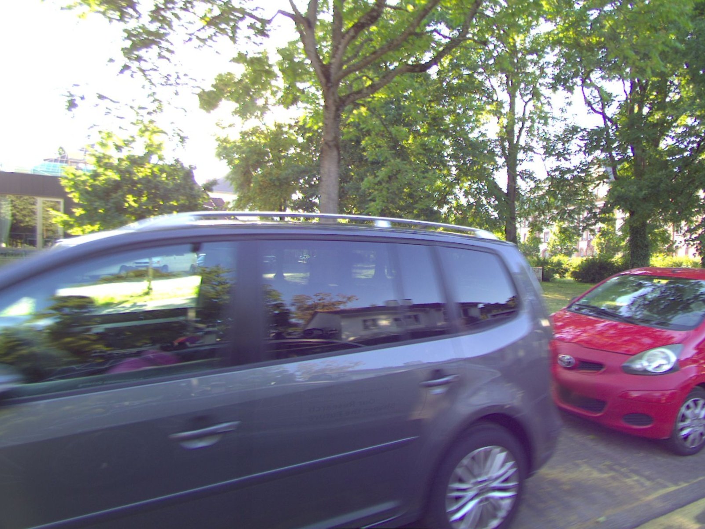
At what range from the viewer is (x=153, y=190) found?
1428 cm

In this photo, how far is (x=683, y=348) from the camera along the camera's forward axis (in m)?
3.35

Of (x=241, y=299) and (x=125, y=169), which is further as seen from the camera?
(x=125, y=169)

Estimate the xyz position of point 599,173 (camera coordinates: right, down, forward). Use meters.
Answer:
(13.84, -4.92, 23.36)

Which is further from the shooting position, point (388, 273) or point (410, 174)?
point (410, 174)

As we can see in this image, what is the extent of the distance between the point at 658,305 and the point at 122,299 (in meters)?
5.62

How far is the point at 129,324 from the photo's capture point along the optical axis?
2911mm

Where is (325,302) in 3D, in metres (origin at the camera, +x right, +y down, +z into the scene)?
(-0.17, 0.23, 2.77)

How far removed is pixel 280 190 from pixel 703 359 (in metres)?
22.5

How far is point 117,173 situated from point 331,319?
1378 cm

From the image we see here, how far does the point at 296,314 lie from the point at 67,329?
4.57 ft

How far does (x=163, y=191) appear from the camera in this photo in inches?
556

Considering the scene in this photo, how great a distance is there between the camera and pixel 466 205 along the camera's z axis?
1996cm

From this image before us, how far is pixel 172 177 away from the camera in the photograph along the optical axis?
15.9 meters

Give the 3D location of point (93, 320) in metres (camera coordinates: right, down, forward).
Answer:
(-1.60, 0.33, 2.81)

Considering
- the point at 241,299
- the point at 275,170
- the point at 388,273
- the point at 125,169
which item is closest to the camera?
the point at 241,299

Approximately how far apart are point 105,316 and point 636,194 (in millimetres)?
15633

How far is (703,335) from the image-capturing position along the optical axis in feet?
11.3

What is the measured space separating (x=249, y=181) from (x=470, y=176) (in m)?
13.0

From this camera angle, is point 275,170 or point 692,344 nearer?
point 692,344

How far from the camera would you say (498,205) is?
2111cm

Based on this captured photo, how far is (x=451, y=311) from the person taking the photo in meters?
2.13

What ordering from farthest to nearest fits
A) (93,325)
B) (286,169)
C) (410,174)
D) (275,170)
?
1. (275,170)
2. (286,169)
3. (410,174)
4. (93,325)
